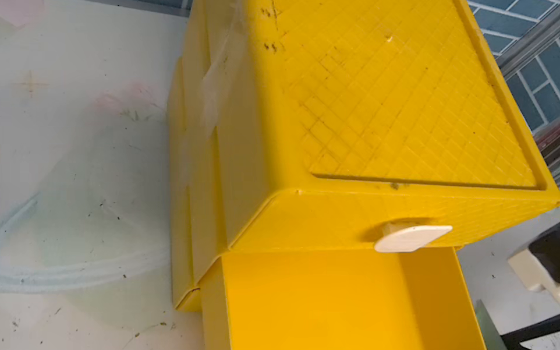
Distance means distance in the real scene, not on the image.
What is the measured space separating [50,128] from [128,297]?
0.162 metres

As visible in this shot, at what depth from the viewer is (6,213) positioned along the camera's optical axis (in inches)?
12.31

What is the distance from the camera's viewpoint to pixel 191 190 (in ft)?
0.931

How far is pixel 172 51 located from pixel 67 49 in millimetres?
108

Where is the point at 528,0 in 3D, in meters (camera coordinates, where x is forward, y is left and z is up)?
(0.671, -0.429, 0.281)

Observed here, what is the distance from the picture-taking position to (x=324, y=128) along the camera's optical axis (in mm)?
180

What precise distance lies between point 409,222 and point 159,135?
27.6 centimetres

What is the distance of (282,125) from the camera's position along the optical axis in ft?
0.549

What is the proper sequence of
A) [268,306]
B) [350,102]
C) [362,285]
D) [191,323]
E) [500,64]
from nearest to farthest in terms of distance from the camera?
1. [350,102]
2. [268,306]
3. [362,285]
4. [191,323]
5. [500,64]

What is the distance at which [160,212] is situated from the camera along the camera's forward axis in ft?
1.196

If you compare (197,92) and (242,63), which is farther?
(197,92)

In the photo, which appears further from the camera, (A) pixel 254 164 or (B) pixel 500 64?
(B) pixel 500 64

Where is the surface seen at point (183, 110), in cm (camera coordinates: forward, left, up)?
(32.6, 8.2, 5.0)

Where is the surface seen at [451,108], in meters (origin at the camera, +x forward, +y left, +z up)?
(0.229, -0.100, 0.036)

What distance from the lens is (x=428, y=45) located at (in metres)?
0.250

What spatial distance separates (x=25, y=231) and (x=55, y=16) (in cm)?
22.3

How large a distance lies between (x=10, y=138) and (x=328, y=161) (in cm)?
30.5

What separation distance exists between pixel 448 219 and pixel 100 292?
26.5 cm

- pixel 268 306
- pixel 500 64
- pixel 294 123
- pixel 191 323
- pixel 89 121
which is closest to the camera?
pixel 294 123

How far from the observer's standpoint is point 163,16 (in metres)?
0.469

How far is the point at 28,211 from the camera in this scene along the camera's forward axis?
1.049ft

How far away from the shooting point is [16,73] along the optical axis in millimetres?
365

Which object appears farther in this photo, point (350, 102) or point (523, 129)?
point (523, 129)
